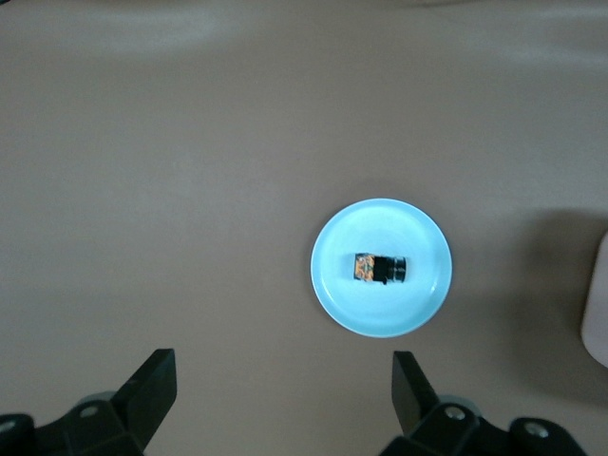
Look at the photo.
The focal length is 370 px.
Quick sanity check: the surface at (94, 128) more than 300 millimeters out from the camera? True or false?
True.
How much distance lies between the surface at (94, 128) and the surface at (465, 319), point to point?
Straight line: 594 millimeters.
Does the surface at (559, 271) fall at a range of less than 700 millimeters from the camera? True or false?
True.
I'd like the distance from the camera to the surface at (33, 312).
It's about 549 millimeters away.
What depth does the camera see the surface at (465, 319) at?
504 millimeters from the camera.
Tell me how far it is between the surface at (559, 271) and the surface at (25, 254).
About 765 millimeters apart.
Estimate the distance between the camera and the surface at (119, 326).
Roughly 540 millimeters.
